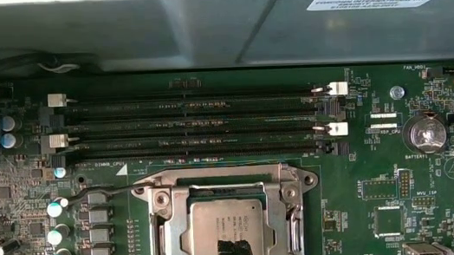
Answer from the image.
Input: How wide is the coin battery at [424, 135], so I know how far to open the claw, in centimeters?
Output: 2.0 centimeters
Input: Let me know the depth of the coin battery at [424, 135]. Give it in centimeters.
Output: 18.6 centimeters
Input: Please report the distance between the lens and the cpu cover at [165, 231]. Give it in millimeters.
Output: 182 millimeters
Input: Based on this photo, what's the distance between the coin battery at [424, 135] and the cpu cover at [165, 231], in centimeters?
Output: 14.9 centimeters
